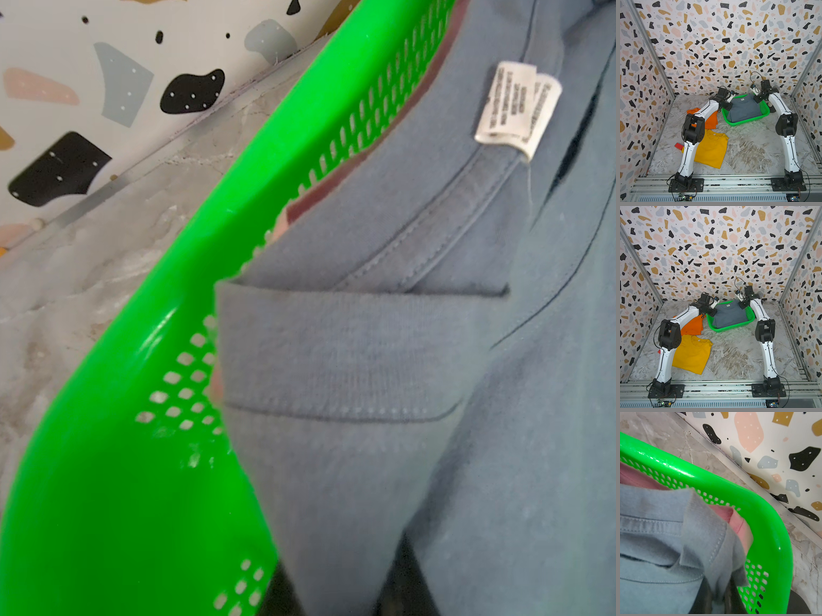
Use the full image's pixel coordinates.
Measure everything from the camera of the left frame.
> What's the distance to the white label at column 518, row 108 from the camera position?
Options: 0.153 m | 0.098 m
0.098 m
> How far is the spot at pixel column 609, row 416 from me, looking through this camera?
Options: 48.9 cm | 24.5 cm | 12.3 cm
12.3 cm
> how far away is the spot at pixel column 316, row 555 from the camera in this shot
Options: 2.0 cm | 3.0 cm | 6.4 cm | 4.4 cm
6.4 cm
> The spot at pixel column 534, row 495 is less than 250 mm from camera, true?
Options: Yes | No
Yes
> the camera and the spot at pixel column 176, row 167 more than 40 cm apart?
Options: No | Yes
No
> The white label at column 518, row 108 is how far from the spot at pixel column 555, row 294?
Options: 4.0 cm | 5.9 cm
5.9 cm
